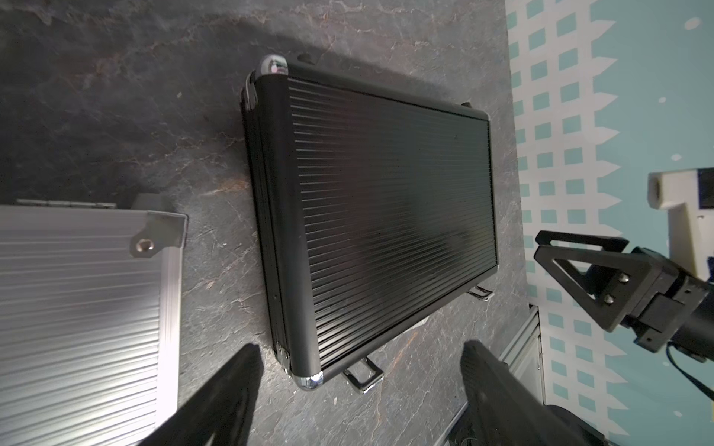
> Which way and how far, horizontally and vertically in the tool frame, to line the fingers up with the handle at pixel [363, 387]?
Right: 0.1 cm and down: 10.0 cm.
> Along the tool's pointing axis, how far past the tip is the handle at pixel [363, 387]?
Around 4.8 cm.
